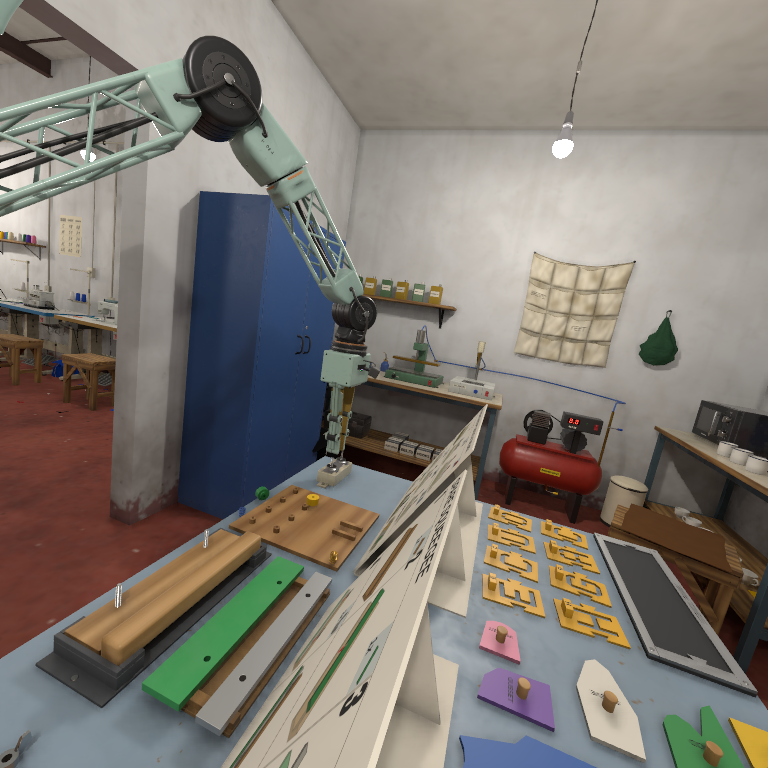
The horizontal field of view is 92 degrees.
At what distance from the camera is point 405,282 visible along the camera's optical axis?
10.909 feet

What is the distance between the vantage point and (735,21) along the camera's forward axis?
1817 mm

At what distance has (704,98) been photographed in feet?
7.73

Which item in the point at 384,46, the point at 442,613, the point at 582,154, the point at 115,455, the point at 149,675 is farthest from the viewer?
the point at 582,154

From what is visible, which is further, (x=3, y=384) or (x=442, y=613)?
(x=3, y=384)

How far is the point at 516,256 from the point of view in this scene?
314.6 cm

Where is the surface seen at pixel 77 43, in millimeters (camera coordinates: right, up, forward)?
(-1204, 1338, 1443)

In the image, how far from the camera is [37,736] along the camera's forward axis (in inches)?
13.42

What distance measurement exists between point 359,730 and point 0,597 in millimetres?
2056

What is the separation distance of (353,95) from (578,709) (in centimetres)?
370.4

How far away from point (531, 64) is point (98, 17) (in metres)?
2.29

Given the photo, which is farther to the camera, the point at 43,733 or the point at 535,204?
the point at 535,204

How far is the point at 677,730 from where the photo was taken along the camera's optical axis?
0.44 metres

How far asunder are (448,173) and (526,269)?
110.1cm

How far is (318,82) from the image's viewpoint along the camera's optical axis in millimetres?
2714

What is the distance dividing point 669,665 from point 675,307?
309.8cm

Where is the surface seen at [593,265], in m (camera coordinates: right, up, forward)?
(1.696, 0.959, 2.973)

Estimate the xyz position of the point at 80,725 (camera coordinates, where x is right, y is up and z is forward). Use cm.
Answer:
(-29.3, -33.0, 35.4)

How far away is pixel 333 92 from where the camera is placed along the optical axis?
9.577ft

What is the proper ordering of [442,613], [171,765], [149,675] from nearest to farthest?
[171,765] → [149,675] → [442,613]

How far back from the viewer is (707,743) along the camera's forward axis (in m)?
0.41

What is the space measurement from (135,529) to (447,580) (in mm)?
1974

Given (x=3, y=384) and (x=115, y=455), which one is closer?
(x=115, y=455)
